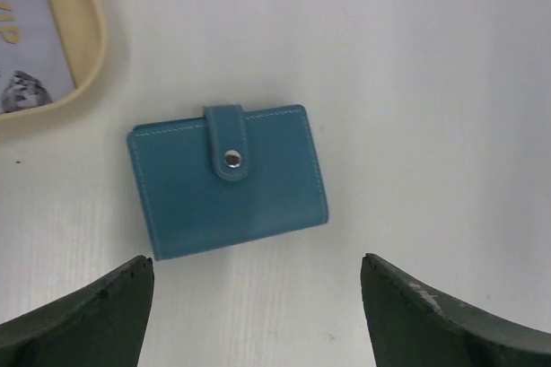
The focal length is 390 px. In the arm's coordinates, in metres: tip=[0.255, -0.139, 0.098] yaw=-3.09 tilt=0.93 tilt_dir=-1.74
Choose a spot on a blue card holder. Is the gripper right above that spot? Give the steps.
Blue card holder: pixel (227, 170)
Going straight down, the gripper lands at: (220, 252)
Offset right in the picture ≈ 0.002 m
Offset up in the picture ≈ 0.045 m
Picture right, in the arm's axes = (cos(yaw), sin(yaw)) = (cos(-3.09), sin(-3.09)) = (-0.999, -0.052)
Picture up, in the arm's axes = (-sin(yaw), cos(yaw)) = (0.052, -0.999)
Move = offset right × picture right + offset up × picture up = 0.002 × (-0.999, -0.052) + 0.045 × (0.052, -0.999) = (0.000, -0.045) m
New position = tip + move = (0.255, -0.139) + (0.000, -0.045) = (0.255, -0.184) m
Distance to move = √(0.000² + (-0.045)²) = 0.045 m
Lined up (within 0.02 m)? 0.045 ≥ 0.02, so no
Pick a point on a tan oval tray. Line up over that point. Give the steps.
Tan oval tray: pixel (84, 44)
Going straight down, the gripper lands at: (220, 252)
Offset right in the picture ≈ -0.071 m
Offset up in the picture ≈ 0.110 m
Picture right, in the arm's axes = (cos(yaw), sin(yaw)) = (cos(-3.09), sin(-3.09)) = (-0.999, -0.052)
Picture up, in the arm's axes = (-sin(yaw), cos(yaw)) = (0.052, -0.999)
Move = offset right × picture right + offset up × picture up = -0.071 × (-0.999, -0.052) + 0.110 × (0.052, -0.999) = (0.077, -0.106) m
New position = tip + move = (0.255, -0.139) + (0.077, -0.106) = (0.332, -0.245) m
Distance to move = √(0.077² + (-0.106)²) = 0.131 m
Lined up before the move (within 0.02 m)? 0.131 ≥ 0.02, so no
